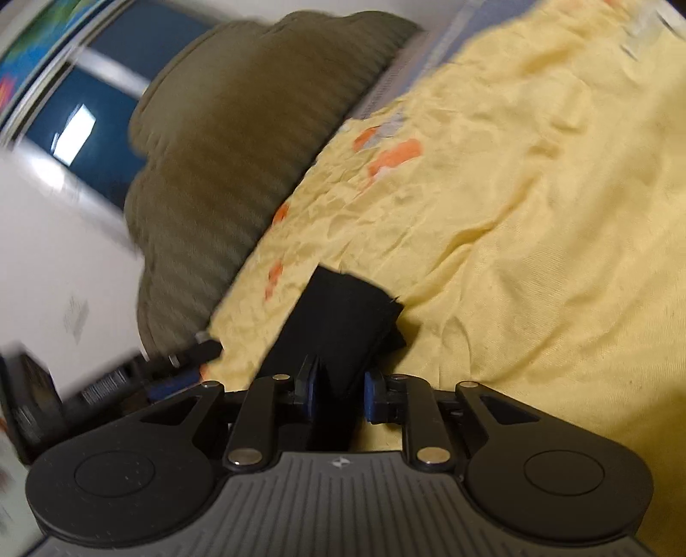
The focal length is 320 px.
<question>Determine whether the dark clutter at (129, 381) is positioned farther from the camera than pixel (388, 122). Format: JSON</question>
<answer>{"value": false}</answer>
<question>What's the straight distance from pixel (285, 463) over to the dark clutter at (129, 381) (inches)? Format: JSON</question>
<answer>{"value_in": 5.8}</answer>
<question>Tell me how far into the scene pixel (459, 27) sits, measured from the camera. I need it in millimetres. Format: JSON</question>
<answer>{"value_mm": 642}</answer>
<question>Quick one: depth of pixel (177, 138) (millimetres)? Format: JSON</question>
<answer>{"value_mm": 1010}</answer>
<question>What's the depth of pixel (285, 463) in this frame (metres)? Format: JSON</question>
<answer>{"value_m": 0.054}</answer>
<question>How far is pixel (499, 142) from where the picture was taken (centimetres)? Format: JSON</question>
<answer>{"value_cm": 14.4}</answer>
